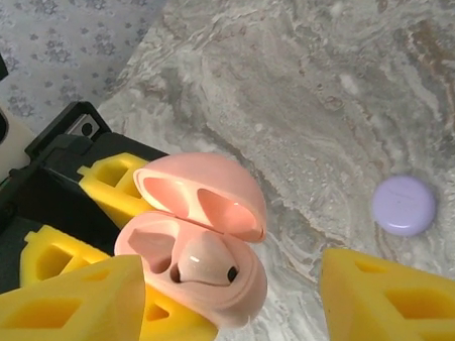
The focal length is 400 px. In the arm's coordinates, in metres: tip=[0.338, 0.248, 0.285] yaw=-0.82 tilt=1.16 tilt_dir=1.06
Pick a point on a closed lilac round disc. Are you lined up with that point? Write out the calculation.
Closed lilac round disc: at (404, 205)
Going straight down, the gripper lands at: (264, 281)
Error right in the picture ~ 0.000 m
Error up in the picture ~ 0.100 m
Picture right, in the arm's axes = (cos(yaw), sin(yaw)) = (cos(-0.82), sin(-0.82)) = (0.682, -0.731)
Picture up, in the arm's axes = (-sin(yaw), cos(yaw)) = (0.731, 0.682)
Move = error right * picture right + error up * picture up = 0.000 * (0.682, -0.731) + 0.100 * (0.731, 0.682) = (0.073, 0.068) m
New position = tip + move = (0.338, 0.248) + (0.073, 0.068) = (0.411, 0.316) m
Distance to move = sqrt(0.073**2 + 0.068**2) = 0.100 m
Lined up (within 0.02 m)? 0.100 >= 0.02, so no
